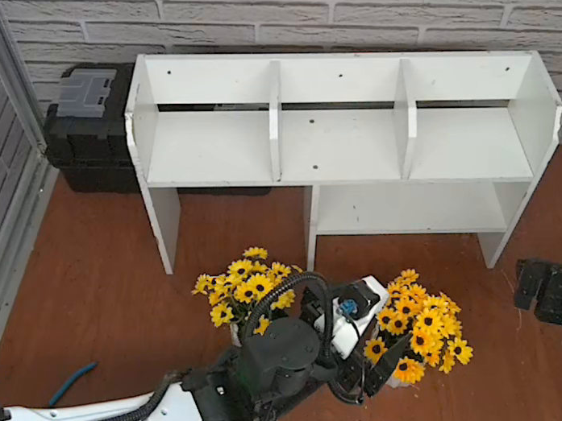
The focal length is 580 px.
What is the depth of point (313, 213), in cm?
90.0
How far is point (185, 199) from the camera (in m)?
1.11
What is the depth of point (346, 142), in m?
0.89
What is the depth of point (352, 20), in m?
1.07
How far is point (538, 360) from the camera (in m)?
0.93
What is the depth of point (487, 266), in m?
1.03
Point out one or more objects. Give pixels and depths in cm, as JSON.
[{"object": "white wooden shelf unit", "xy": [385, 140], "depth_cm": 89.4}, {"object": "black grey toolbox", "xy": [85, 132], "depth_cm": 102.6}]
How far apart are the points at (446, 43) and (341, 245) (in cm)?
43.0
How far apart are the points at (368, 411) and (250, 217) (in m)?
0.41
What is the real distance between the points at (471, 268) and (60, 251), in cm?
74.5
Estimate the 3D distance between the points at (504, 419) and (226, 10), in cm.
82.1
